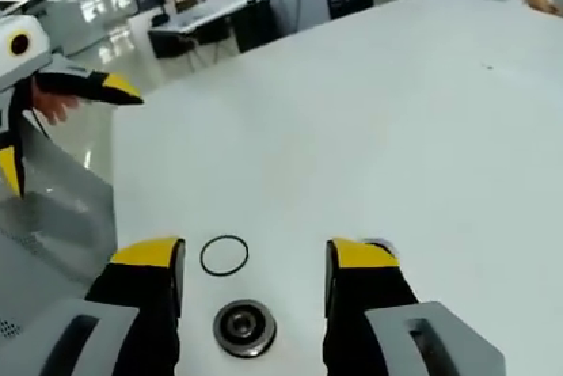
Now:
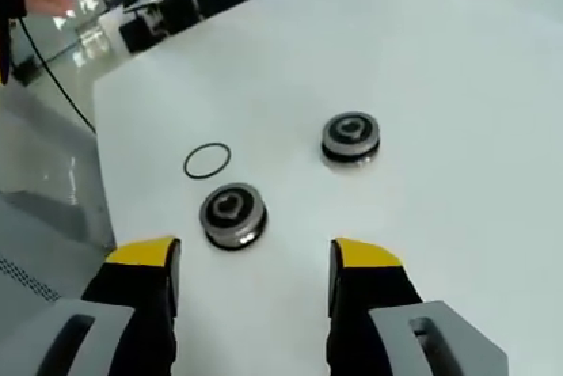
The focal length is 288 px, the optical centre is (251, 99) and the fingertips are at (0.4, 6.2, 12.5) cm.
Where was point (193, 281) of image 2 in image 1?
[204, 374]
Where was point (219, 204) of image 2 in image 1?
[232, 321]
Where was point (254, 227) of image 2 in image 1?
[265, 346]
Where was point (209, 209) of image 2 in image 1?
[223, 324]
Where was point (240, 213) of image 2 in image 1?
[253, 333]
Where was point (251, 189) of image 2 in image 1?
[264, 309]
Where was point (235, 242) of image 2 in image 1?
[245, 354]
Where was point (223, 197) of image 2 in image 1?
[236, 314]
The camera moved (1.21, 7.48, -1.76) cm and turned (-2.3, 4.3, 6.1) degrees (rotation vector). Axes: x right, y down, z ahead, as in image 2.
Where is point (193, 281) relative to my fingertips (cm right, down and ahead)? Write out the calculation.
Match in image 1: (204, 374)
Lens distortion: too large to triangulate
Depth ~ 14.7 cm
Right of the camera ~ -3.5 cm
Down from the camera ~ 11.1 cm
From the fingertips = (right, down, depth) - fingertips = (-3.5, 11.1, 14.7) - (0.4, 6.2, 12.5) = (-3.9, 4.9, 2.2) cm
Is that point where the fingertips would close? no
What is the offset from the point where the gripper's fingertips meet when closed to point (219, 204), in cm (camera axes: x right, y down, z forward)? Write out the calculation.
Match in image 1: (232, 321)
Lens distortion: too large to triangulate
Depth ~ 17.0 cm
Right of the camera ~ -2.0 cm
Down from the camera ~ 6.5 cm
From the fingertips = (right, down, depth) - fingertips = (-2.0, 6.5, 17.0) - (0.4, 6.2, 12.5) = (-2.4, 0.3, 4.5) cm
Is that point where the fingertips would close? no
